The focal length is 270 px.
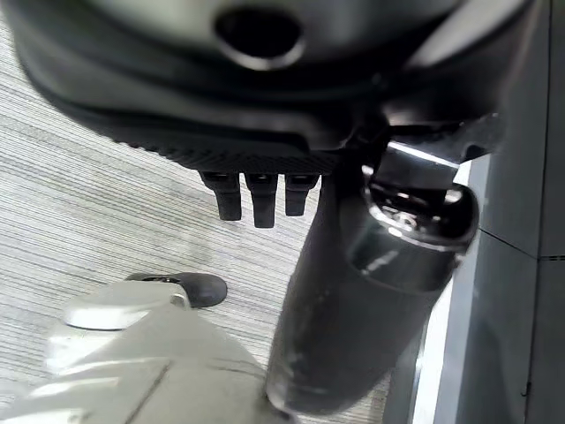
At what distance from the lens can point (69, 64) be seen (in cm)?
4.6

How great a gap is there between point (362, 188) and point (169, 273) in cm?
58.7

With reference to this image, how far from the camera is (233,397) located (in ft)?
0.451

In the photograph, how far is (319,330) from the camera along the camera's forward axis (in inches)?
2.73

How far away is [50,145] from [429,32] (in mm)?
695

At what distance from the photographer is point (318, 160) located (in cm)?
7.0

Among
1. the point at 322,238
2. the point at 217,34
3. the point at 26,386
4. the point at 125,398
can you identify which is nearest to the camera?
the point at 217,34

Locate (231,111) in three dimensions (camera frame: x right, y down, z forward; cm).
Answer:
(-1.3, -2.2, 5.4)

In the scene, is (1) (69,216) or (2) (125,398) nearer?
(2) (125,398)

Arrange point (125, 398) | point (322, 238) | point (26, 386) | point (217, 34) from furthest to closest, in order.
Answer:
point (26, 386) → point (125, 398) → point (322, 238) → point (217, 34)

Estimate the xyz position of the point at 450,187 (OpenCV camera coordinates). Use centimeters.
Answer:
(3.7, -0.8, 6.3)

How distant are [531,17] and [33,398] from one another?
0.767 ft

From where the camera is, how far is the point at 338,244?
6.2 centimetres

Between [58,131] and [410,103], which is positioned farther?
[58,131]

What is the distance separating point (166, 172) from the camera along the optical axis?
57.7 centimetres

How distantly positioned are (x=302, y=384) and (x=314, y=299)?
0.098 ft

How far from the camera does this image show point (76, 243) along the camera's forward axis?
517 millimetres

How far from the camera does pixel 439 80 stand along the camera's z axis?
0.048 metres

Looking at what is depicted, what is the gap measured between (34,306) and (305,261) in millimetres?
652

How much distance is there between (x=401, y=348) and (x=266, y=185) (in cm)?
9.7

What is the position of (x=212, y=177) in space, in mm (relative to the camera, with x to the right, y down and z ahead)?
(-35, -19, 113)

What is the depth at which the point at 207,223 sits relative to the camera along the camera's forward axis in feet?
1.952

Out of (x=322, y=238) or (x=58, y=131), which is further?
(x=58, y=131)
